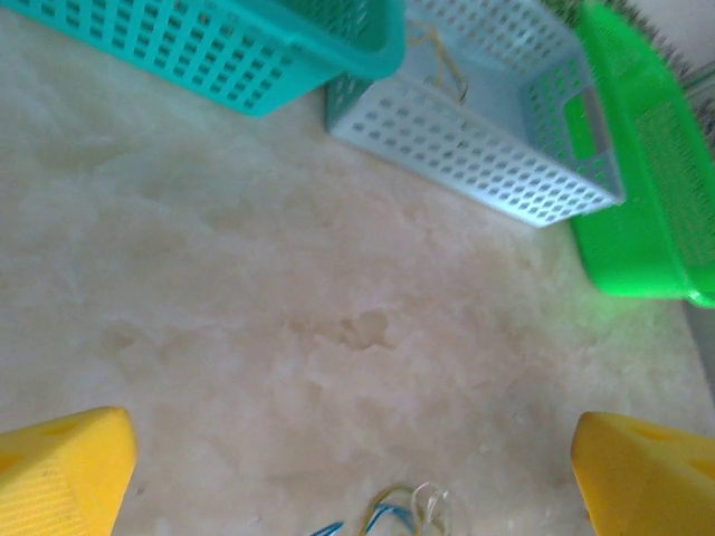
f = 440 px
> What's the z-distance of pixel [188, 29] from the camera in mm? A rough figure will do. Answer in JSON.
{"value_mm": 209}
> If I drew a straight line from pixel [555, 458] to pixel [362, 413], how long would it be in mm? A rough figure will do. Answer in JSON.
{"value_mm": 200}
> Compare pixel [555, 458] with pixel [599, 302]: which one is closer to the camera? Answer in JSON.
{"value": "pixel [555, 458]"}
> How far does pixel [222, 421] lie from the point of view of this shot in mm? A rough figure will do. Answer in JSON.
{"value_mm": 222}
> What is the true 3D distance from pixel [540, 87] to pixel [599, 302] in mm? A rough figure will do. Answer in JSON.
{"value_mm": 254}
